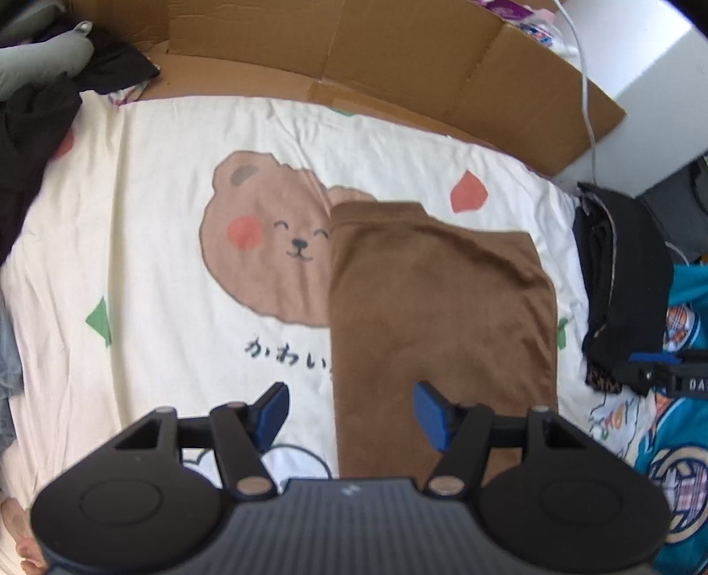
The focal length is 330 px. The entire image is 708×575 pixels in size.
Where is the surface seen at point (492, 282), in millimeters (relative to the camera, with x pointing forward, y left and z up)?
(352, -161, 33)

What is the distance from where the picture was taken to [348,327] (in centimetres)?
30.2

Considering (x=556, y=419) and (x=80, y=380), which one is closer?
(x=556, y=419)

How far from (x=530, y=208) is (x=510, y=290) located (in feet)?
0.541

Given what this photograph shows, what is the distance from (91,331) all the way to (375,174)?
37.2 centimetres

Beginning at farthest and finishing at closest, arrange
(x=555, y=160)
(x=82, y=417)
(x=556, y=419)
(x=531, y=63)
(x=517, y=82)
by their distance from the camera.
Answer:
(x=555, y=160) > (x=517, y=82) > (x=531, y=63) > (x=82, y=417) > (x=556, y=419)

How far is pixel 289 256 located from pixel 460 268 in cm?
18.4

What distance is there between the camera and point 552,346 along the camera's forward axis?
1.122 ft

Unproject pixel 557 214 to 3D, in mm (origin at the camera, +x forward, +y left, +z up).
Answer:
(456, -344, 162)

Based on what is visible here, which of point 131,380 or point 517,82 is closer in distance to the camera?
point 131,380

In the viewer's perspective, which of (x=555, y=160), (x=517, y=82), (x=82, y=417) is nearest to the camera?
(x=82, y=417)

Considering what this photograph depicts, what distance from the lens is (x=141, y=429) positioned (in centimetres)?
7.7

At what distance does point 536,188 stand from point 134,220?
1.822 feet

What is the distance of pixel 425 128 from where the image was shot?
0.454 m

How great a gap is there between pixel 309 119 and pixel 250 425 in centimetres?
40.9

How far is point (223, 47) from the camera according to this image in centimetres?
38.5

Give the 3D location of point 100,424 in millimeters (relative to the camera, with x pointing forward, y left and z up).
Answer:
(232, 244, -110)

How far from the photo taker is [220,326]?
29.5 centimetres

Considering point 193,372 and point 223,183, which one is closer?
point 193,372

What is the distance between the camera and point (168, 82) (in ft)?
1.216

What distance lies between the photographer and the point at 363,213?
315 mm

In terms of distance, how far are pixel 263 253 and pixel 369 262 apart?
0.109m

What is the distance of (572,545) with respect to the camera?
3.5 centimetres
